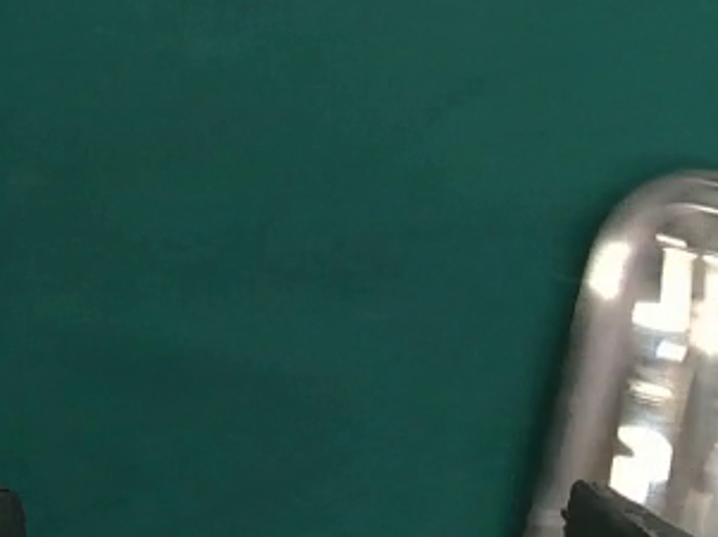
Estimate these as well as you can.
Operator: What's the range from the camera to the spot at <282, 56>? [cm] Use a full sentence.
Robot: Relative to the camera, the spot at <282, 56> sits at a depth of 26.1 centimeters.
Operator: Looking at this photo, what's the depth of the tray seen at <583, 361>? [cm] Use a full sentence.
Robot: From the lens, the tray seen at <583, 361> is about 27.9 centimeters away.
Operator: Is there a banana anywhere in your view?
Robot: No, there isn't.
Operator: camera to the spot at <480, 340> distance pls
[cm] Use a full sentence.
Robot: From where the picture was taken, the spot at <480, 340> is about 27.5 centimeters away.
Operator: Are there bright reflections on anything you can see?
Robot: Yes, bright light is reflecting off the shiny silver object.
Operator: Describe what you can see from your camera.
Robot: A shiny, silver tray-like object with a rounded corner sits at the right on a dark green surface, with small dark shapes at the bottom edges of the view.
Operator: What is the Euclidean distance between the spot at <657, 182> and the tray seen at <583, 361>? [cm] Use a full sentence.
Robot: The spot at <657, 182> and the tray seen at <583, 361> are 5.8 centimeters apart.
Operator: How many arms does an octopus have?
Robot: An octopus has eight arms.
